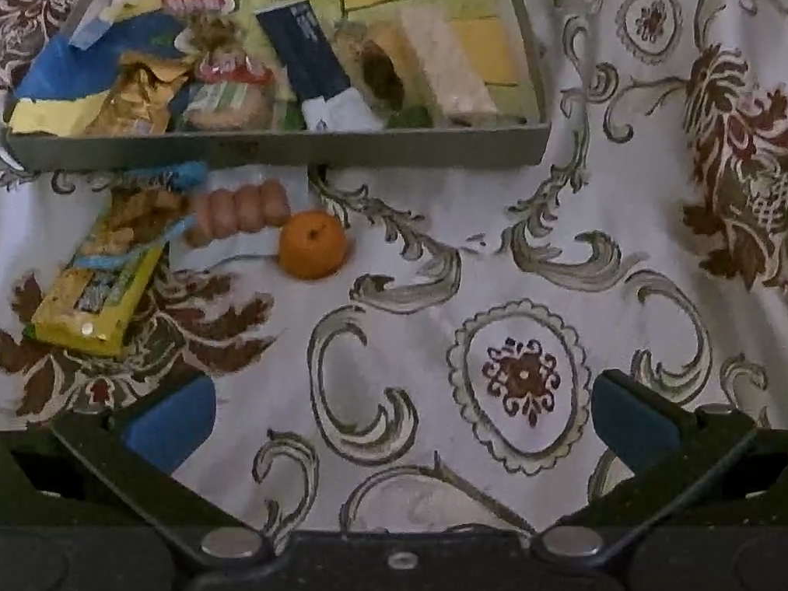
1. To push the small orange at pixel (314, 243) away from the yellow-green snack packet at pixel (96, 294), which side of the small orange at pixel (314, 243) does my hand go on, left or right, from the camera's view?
Left
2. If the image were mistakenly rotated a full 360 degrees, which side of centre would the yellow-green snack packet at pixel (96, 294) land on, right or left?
Left
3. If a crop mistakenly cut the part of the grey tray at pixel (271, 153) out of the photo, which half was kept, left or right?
Right
